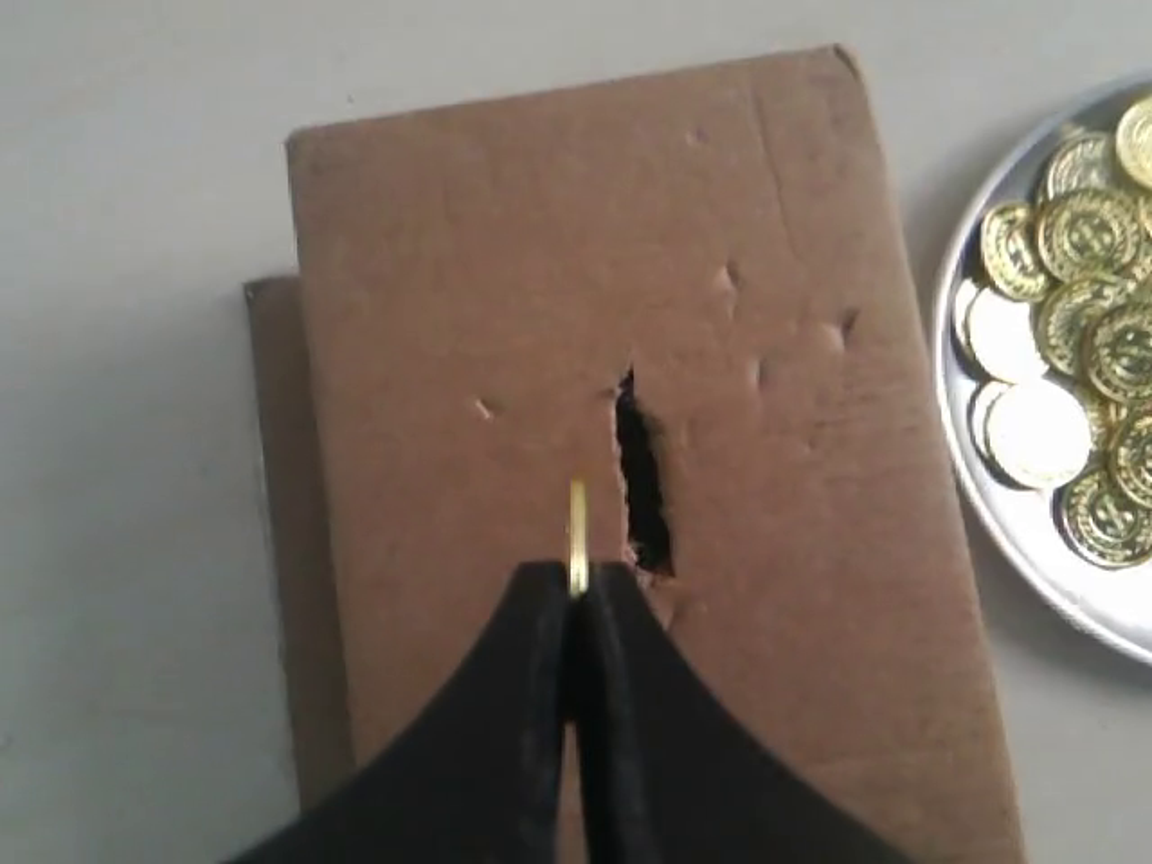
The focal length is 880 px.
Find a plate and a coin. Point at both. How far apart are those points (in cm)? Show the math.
Plate: pixel (1106, 603), depth ≈ 28.3 cm
Coin: pixel (1010, 256), depth ≈ 29.3 cm
Offset across the image ≈ 11.4 cm
Depth offset = 29.3 - 28.3 = 1.0 cm
Straight-line distance = √(offset across the image² + depth offset²) = √(11.4² + 1.0²) = 11.4 cm
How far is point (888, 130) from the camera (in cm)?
31.1
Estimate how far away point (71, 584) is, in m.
0.30
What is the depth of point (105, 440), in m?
0.31
